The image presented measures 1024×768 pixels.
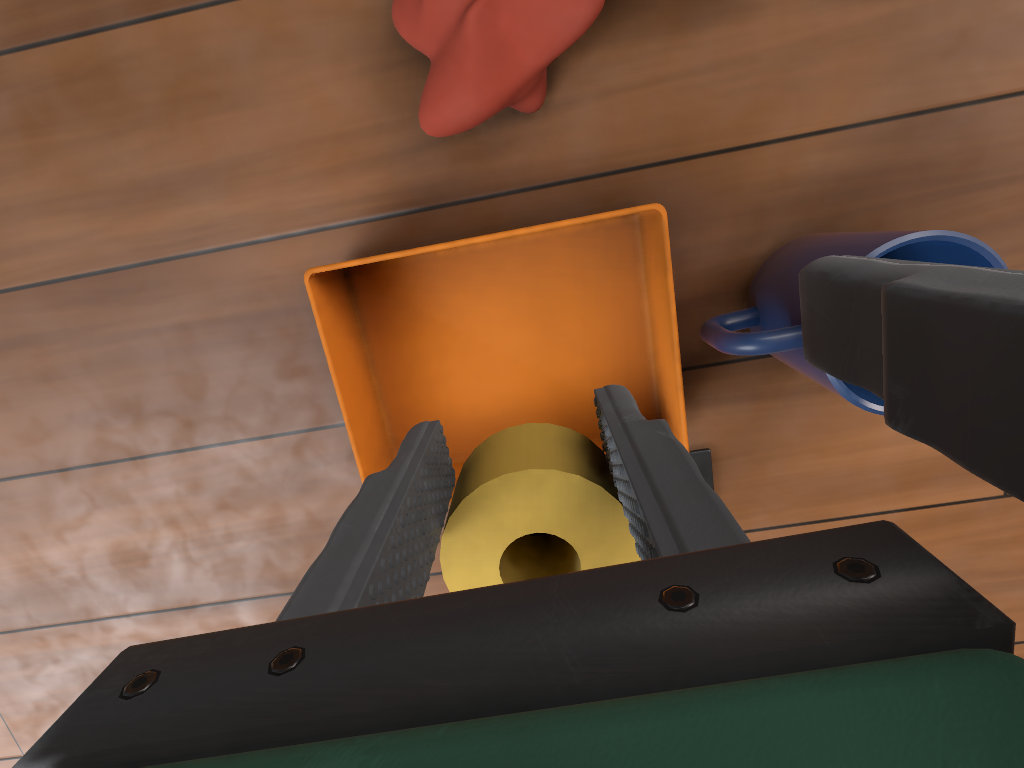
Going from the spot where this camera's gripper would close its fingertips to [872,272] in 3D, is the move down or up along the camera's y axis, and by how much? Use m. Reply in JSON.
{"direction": "up", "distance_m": 0.038}

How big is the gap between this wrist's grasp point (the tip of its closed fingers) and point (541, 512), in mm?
40

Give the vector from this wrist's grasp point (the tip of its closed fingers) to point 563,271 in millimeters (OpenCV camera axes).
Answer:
(26, -83, 123)

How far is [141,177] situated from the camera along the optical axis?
0.994ft

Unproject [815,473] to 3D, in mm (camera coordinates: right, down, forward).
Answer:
(196, 58, 342)

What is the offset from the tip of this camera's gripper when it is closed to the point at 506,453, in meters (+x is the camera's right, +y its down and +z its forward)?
(-0.005, 0.004, -0.021)

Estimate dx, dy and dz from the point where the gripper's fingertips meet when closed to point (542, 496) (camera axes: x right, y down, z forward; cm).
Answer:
(0.5, 1.4, -3.5)

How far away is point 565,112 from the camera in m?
0.286

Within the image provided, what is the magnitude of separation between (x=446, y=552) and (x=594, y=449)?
5.9 cm

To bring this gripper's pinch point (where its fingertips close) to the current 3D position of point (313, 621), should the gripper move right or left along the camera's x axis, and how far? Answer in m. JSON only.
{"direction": "left", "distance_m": 0.032}

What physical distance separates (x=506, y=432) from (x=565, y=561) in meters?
0.046

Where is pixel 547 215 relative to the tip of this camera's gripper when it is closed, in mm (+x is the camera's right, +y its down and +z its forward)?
(17, -114, 117)

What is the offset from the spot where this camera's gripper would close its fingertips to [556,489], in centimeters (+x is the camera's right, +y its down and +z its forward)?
(0.9, 1.2, -3.5)

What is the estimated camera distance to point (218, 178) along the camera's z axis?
0.990 feet

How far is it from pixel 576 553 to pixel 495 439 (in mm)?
45

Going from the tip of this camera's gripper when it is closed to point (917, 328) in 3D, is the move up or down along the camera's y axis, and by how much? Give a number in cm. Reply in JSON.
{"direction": "up", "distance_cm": 2.6}

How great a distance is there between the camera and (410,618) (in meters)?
0.071

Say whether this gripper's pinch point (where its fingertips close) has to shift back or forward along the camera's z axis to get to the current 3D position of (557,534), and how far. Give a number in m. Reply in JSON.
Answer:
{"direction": "back", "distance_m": 0.034}

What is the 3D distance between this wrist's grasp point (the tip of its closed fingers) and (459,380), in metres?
0.150

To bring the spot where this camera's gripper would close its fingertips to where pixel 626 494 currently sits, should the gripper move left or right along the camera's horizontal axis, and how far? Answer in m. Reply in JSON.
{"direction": "right", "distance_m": 0.025}
